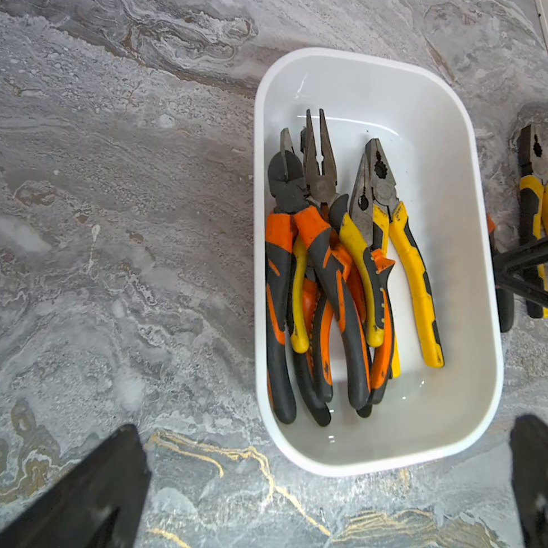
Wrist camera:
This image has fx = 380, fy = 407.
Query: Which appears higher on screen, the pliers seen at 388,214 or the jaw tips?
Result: The pliers seen at 388,214 is higher in the shot.
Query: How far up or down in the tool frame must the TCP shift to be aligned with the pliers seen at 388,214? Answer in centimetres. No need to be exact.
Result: The up/down move of the end effector in its own frame that lines it up with the pliers seen at 388,214 is 4 centimetres down.
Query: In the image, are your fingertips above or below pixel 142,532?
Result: In the image, the fingertips are above pixel 142,532.
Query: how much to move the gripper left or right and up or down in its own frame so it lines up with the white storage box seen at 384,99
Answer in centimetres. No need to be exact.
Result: In the end effector's frame, pointing the fingers straight at the white storage box seen at 384,99 calls for a shift of 4 centimetres to the right and 3 centimetres up.
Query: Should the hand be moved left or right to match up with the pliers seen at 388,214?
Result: Right!
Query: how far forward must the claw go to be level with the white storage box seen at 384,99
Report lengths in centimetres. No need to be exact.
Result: The white storage box seen at 384,99 is 24 centimetres ahead.
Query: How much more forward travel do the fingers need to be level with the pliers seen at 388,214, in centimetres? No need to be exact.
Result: The pliers seen at 388,214 is 20 centimetres ahead.
